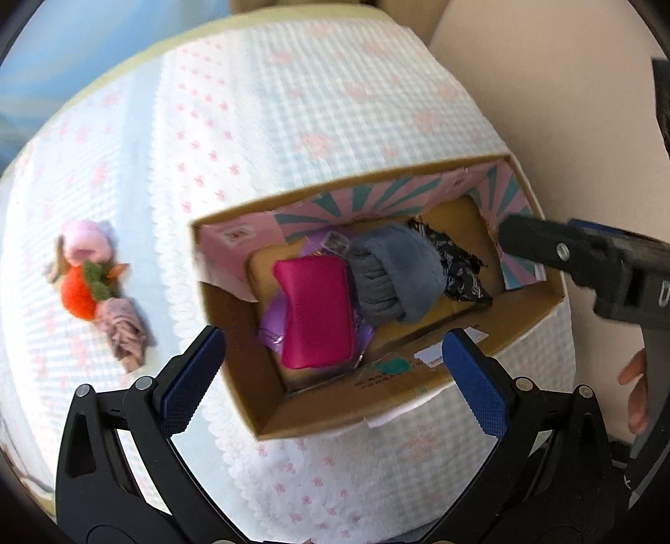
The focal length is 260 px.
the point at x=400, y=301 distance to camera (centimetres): 21.2
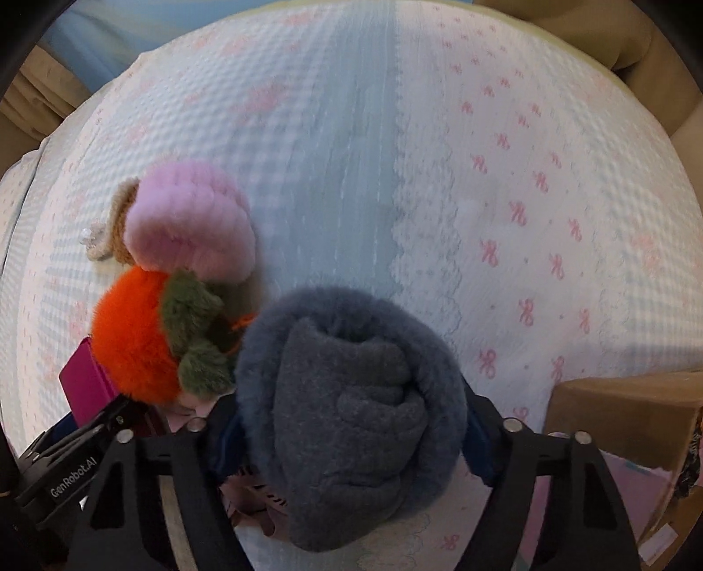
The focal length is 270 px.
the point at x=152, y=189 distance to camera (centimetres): 8.5
